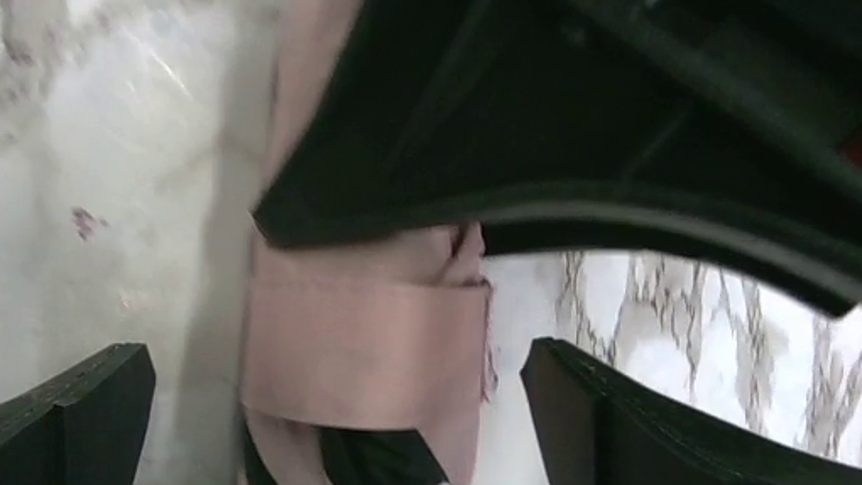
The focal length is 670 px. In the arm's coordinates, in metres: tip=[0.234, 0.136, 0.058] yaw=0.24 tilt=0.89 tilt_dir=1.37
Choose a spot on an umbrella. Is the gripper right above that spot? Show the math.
Umbrella: at (360, 352)
Where the gripper would land: (337, 358)
Gap right in the image ≈ 0.004 m
Gap up in the image ≈ 0.002 m
Image right, in the arm's axes = (cos(yaw), sin(yaw)) = (cos(0.24), sin(0.24)) = (0.971, 0.238)
Image up, in the arm's axes = (-sin(yaw), cos(yaw)) = (-0.238, 0.971)
Move = gap right · image right + gap up · image up = 0.004 · (0.971, 0.238) + 0.002 · (-0.238, 0.971) = (0.003, 0.003) m
New position = tip + move = (0.234, 0.136) + (0.003, 0.003) = (0.237, 0.139) m
Distance to move = √(0.003² + 0.003²) = 0.004 m
Lined up (within 0.02 m)? 0.004 < 0.02, so yes
